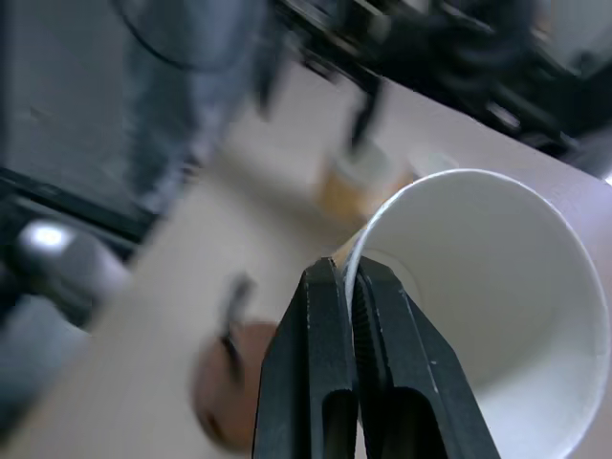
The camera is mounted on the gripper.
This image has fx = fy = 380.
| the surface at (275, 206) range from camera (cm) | 42.9 |
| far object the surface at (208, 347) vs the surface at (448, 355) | surface at (208, 347) |
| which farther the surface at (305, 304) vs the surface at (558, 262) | surface at (558, 262) |
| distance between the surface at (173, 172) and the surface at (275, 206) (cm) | 65.6 |
